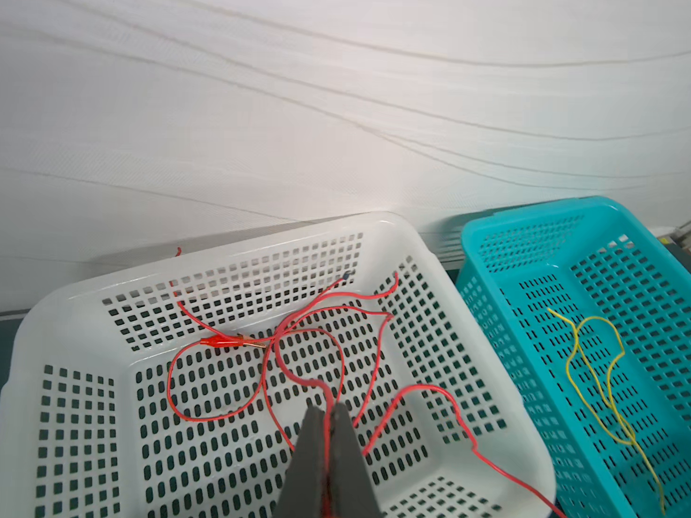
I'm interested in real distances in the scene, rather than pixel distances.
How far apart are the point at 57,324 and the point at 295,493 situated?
0.266m

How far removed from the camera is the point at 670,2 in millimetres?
219

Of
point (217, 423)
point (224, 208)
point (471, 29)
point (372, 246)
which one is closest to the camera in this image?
point (471, 29)

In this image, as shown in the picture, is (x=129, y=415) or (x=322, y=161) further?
(x=129, y=415)

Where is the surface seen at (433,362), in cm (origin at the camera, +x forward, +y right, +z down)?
(33.5, 8.8, 9.7)

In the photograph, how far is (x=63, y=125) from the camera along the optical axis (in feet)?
0.585

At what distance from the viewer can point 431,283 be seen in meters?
0.320

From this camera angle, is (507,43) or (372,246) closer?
(507,43)

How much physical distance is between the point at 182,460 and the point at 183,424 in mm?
27

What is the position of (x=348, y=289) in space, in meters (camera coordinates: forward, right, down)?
(0.395, 0.001, 0.034)

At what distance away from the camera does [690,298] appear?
392 mm

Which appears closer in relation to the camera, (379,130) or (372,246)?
(379,130)

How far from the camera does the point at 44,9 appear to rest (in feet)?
0.436

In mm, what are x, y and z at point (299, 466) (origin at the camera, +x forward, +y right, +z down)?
(73, -11, 44)

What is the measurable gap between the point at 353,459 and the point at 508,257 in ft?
1.387

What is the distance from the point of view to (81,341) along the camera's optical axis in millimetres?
248

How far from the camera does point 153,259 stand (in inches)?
12.27

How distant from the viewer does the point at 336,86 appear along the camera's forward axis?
205 millimetres

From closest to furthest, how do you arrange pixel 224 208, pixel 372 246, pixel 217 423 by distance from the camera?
pixel 224 208
pixel 217 423
pixel 372 246

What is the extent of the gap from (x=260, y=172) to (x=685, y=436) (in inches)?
21.53

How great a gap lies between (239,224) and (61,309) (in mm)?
152

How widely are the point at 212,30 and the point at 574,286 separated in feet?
1.754

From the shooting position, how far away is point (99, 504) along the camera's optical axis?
22.8cm
